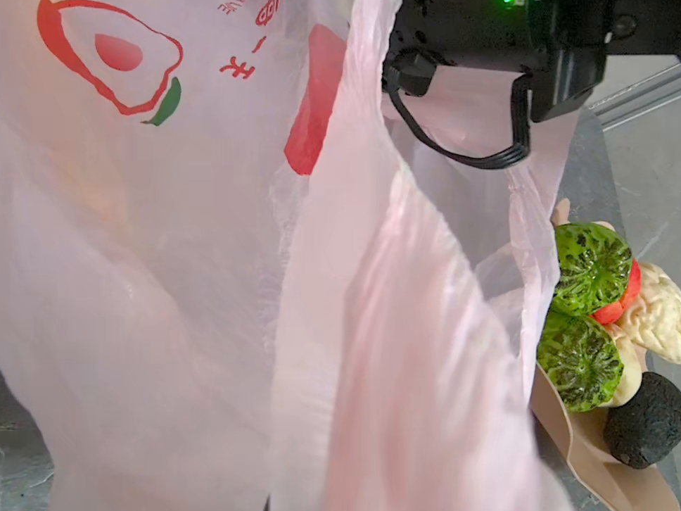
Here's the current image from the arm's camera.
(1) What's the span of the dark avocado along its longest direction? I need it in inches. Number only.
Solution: 3.2
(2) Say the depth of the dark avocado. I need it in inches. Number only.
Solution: 15.8
